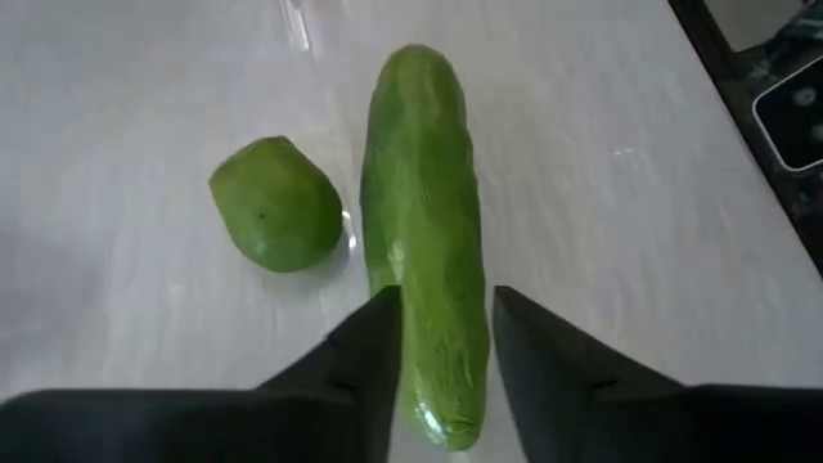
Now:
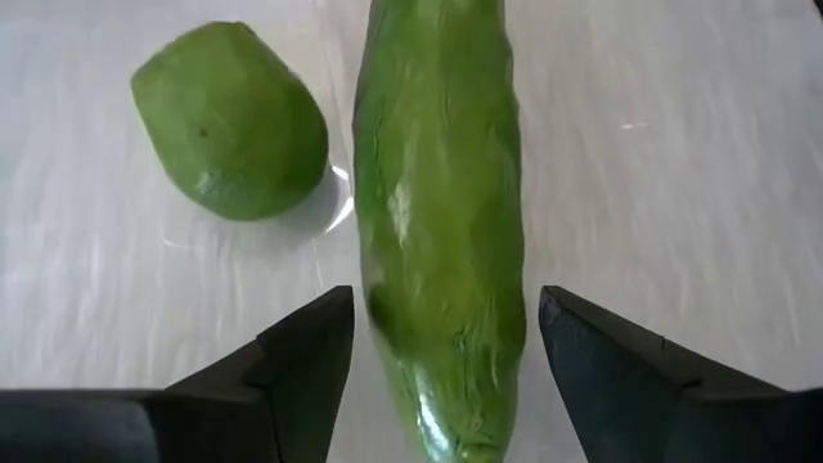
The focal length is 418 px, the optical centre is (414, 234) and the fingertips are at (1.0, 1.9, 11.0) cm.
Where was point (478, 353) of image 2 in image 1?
[454, 357]
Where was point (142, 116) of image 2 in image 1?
[217, 205]
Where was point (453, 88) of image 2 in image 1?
[429, 178]
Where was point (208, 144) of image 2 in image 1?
[265, 223]
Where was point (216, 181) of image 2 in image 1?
[270, 248]
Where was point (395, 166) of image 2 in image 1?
[392, 231]
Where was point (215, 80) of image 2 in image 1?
[268, 181]
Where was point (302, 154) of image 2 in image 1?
[327, 228]
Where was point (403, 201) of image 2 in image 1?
[398, 255]
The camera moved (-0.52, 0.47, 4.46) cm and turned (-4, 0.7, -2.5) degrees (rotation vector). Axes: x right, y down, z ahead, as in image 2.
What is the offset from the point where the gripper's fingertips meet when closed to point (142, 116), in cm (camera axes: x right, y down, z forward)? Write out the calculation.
Match in image 1: (217, 205)
Lens distortion: small
With the camera's turn undone = (217, 205) rotated by (4, -0.7, 2.5) degrees = (211, 166)
Shift in x = 211 - 142 = 69 px
Pixels from centre = 211 - 414 = -203 px
Depth = (focal length * move right - pixels from centre * move ahead) / shift = (418 * (-0.52) - (-203) * 4.46) / 69 = (-217.36 - (-905.38)) / 69 = 688.02 / 69 = 10.0 cm
Right of the camera = (x - centre x) * depth / focal length = (142 - 414) * 10.0 / 418 = -6.5 cm
Down from the camera = (y - centre y) * depth / focal length = (116 - 234) * 10.0 / 418 = -2.8 cm
Offset = (right, down, depth) - fingertips = (-6.5, -2.8, 10.0) - (1.0, 1.9, 11.0) = (-7.5, -4.7, -1.0) cm
Would the fingertips close on that exact spot? no
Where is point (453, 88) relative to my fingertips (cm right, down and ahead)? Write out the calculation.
Match in image 1: (429, 178)
Lens distortion: small
With the camera's turn undone = (429, 178) rotated by (4, -0.7, 2.5) degrees = (427, 149)
Shift in y = 149 - 88 = 61 px
Pixels from centre = 149 - 234 = -85 px
Depth = (focal length * move down - pixels from centre * move ahead) / shift = (418 * 0.47 - (-85) * 4.46) / 61 = (196.46 - (-379.1)) / 61 = 575.56 / 61 = 9.4 cm
Right of the camera = (x - centre x) * depth / focal length = (453 - 414) * 9.4 / 418 = 0.9 cm
Down from the camera = (y - centre y) * depth / focal length = (88 - 234) * 9.4 / 418 = -3.3 cm
Offset = (right, down, depth) - fingertips = (0.9, -3.3, 9.4) - (1.0, 1.9, 11.0) = (-0.1, -5.2, -1.6) cm
Would the fingertips close on that exact spot? no
